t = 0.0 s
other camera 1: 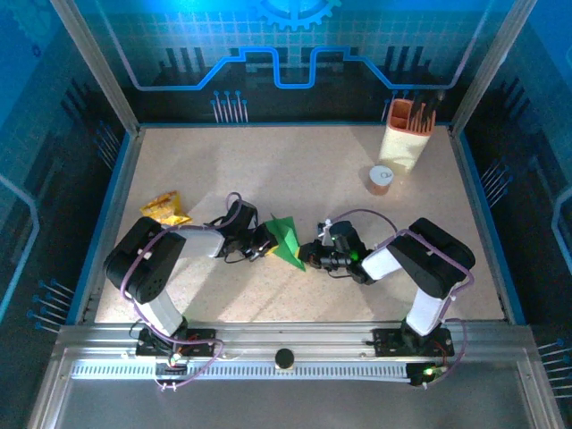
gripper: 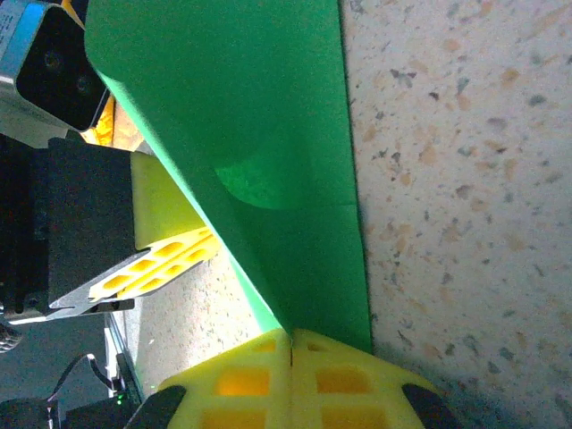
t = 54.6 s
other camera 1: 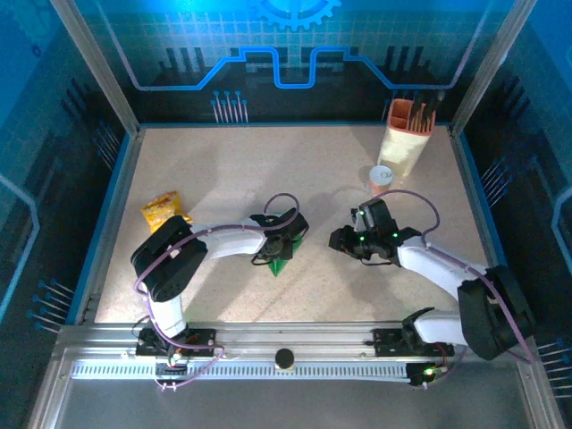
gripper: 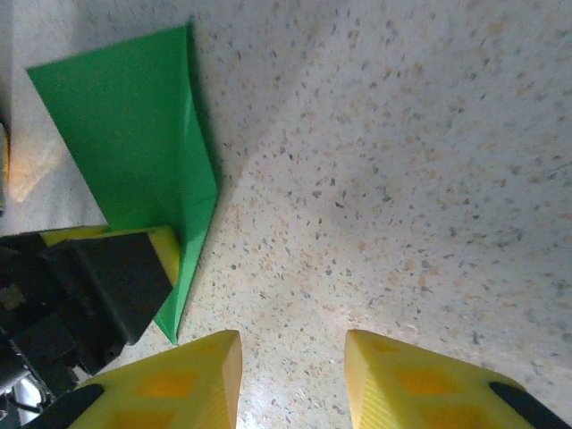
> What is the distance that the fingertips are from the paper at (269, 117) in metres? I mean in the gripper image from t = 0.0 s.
0.064 meters.
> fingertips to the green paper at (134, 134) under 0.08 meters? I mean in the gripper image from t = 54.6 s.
Nope.
